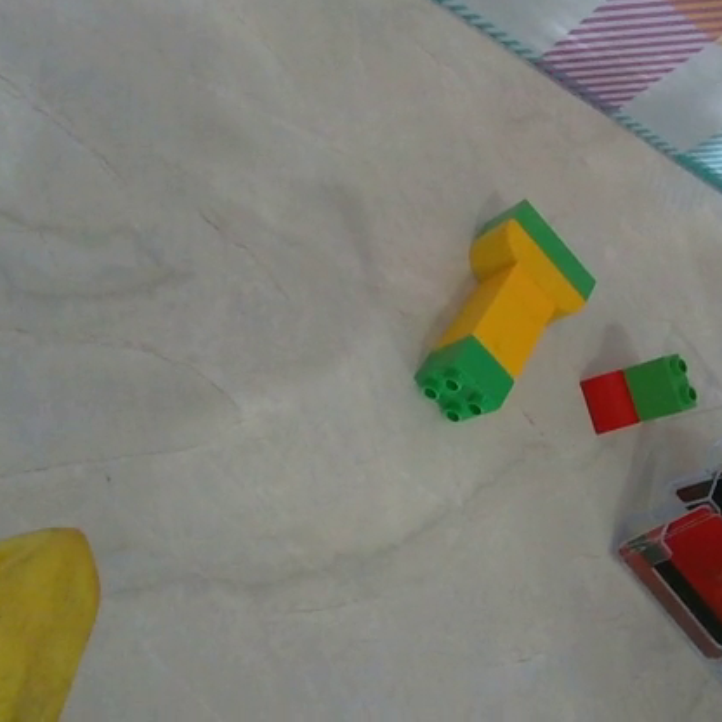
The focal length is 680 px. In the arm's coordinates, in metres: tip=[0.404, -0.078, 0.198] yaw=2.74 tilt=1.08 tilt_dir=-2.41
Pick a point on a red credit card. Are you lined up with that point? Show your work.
Red credit card: at (714, 561)
Where the gripper would land if it went straight down: (95, 615)
Gap right in the picture ≈ 0.289 m
Gap up in the picture ≈ 0.031 m
Picture right, in the arm's axes = (cos(yaw), sin(yaw)) = (cos(2.74), sin(2.74)) = (-0.920, 0.391)
Picture up, in the arm's axes = (-sin(yaw), cos(yaw)) = (-0.391, -0.920)
Move = gap right · picture right + gap up · picture up = 0.289 · (-0.920, 0.391) + 0.031 · (-0.391, -0.920) = (-0.278, 0.084) m
Target = tip + move = (0.404, -0.078) + (-0.278, 0.084) = (0.126, 0.006) m
Length of the move = √((-0.278)² + 0.084²) = 0.290 m
Lined up (within 0.02 m)? 0.290 ≥ 0.02, so no
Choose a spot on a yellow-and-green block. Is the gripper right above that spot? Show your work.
Yellow-and-green block: at (533, 283)
Where the gripper would land if it went straight down: (95, 615)
Gap right in the picture ≈ 0.171 m
Gap up in the picture ≈ 0.160 m
Picture right, in the arm's axes = (cos(yaw), sin(yaw)) = (cos(2.74), sin(2.74)) = (-0.920, 0.391)
Picture up, in the arm's axes = (-sin(yaw), cos(yaw)) = (-0.391, -0.920)
Move = gap right · picture right + gap up · picture up = 0.171 · (-0.920, 0.391) + 0.160 · (-0.391, -0.920) = (-0.220, -0.080) m
Target = tip + move = (0.404, -0.078) + (-0.220, -0.080) = (0.184, -0.158) m
Length of the move = √((-0.220)² + (-0.080)²) = 0.234 m
Lined up (within 0.02 m)? 0.234 ≥ 0.02, so no
